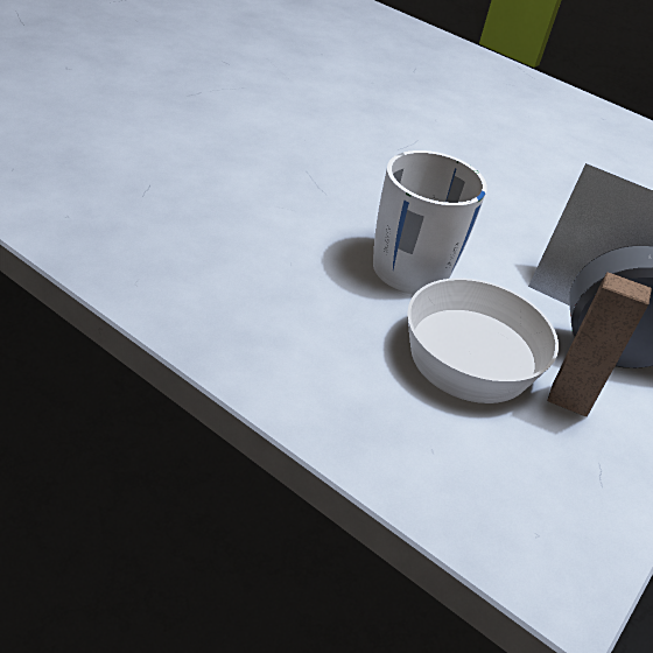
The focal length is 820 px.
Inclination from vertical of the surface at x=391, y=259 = 6°
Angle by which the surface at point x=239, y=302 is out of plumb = 90°
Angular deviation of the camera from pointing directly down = 49°
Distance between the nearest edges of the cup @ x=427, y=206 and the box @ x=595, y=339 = 10.5 cm
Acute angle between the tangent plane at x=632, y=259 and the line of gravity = 65°
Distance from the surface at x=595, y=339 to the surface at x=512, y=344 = 7.6 cm
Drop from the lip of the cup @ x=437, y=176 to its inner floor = 7.8 cm
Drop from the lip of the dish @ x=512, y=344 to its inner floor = 2.2 cm
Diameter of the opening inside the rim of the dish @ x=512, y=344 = 9.7 cm
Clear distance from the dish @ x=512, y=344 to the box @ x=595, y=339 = 0.6 cm
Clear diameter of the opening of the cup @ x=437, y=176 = 6.5 cm
